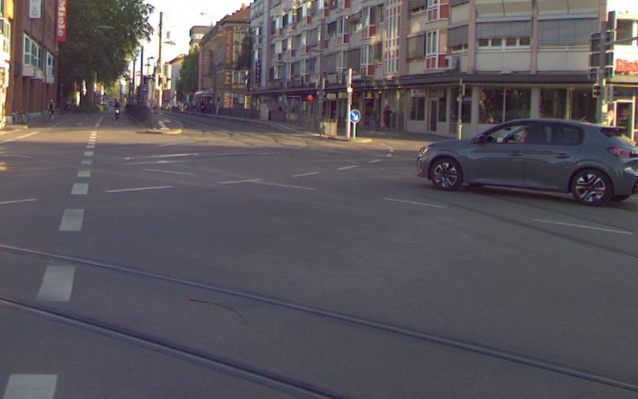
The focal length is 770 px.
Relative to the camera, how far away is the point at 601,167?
47.0 feet

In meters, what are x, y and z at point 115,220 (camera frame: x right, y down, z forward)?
(-2.42, 0.26, 8.96)

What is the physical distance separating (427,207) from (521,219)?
129 centimetres

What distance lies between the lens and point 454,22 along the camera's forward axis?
4891cm

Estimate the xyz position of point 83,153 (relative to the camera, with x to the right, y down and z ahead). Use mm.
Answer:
(-6286, -1130, 19898)

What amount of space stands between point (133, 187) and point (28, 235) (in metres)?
4.16

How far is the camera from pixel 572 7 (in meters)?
43.4

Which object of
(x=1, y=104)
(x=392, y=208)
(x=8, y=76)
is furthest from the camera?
(x=8, y=76)

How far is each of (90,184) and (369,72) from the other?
172ft

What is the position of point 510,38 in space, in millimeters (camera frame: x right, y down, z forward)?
(10359, -8709, 45153)

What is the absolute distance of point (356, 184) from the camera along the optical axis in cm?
1518

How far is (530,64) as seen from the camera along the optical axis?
44685 mm

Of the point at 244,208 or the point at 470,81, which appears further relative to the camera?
the point at 470,81

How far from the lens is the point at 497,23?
148 ft

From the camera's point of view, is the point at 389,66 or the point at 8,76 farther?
the point at 389,66

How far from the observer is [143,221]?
8942 mm

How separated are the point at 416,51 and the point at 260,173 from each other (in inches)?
1594

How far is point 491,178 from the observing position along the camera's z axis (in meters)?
15.3

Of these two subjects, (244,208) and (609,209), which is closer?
(244,208)

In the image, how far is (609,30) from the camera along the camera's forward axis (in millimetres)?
39933

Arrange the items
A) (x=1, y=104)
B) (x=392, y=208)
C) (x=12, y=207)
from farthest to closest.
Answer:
(x=1, y=104)
(x=392, y=208)
(x=12, y=207)

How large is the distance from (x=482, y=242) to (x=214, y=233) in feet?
9.75

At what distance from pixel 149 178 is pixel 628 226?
7.46 meters
